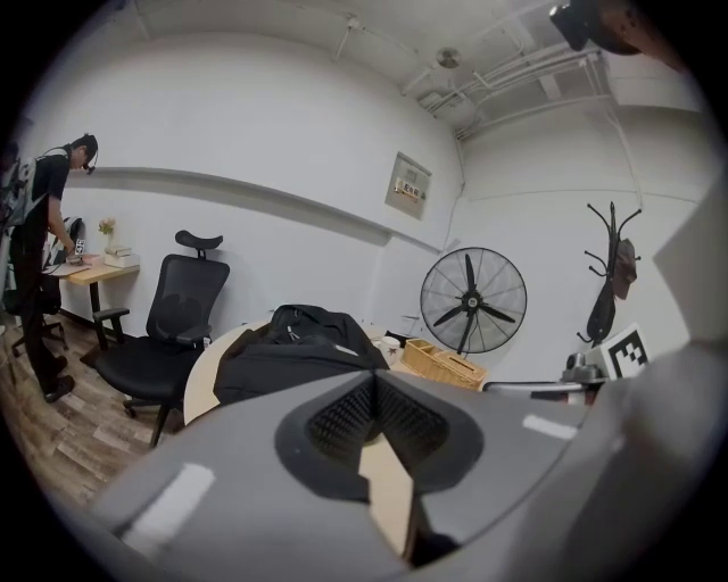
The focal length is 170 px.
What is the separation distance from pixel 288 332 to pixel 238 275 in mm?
1067

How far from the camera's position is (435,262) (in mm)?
1841

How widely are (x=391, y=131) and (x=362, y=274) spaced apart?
1.421 m

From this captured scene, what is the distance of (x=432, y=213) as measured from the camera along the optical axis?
165.5 cm

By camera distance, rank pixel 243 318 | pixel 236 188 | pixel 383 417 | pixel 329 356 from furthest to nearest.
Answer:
1. pixel 243 318
2. pixel 236 188
3. pixel 329 356
4. pixel 383 417

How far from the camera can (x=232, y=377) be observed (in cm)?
19.9

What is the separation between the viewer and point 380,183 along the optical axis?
133.7 centimetres

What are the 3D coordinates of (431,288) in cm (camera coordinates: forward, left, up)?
(126.7, -49.5, 1.0)

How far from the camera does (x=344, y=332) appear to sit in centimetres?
57.0

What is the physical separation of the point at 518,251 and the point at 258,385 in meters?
1.844

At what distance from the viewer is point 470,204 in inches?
64.58

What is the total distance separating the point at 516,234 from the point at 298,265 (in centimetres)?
193.3

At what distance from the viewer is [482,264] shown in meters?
1.078

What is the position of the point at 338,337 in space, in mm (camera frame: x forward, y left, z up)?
(559, 96, -160)

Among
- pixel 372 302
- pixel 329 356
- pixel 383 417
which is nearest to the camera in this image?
pixel 383 417

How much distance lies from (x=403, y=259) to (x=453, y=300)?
65.6 cm

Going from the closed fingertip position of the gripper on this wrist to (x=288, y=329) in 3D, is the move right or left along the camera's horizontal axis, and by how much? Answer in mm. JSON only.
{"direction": "left", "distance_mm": 230}

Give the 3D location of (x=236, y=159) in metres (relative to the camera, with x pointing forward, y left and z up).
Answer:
(0.830, 0.891, 0.886)

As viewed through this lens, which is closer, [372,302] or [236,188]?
[236,188]

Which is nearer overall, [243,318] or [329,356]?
[329,356]

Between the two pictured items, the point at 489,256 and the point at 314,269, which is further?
the point at 314,269

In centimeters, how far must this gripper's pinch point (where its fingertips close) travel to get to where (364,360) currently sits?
23.3

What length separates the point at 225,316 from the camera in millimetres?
1142

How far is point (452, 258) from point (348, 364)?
117.1 cm

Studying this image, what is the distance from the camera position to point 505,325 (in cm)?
100.6

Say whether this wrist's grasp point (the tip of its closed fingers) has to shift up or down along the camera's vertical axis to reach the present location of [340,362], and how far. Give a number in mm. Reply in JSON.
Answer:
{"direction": "down", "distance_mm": 77}

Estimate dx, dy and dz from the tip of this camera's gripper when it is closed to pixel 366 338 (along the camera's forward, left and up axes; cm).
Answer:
(39.6, 0.8, -9.4)
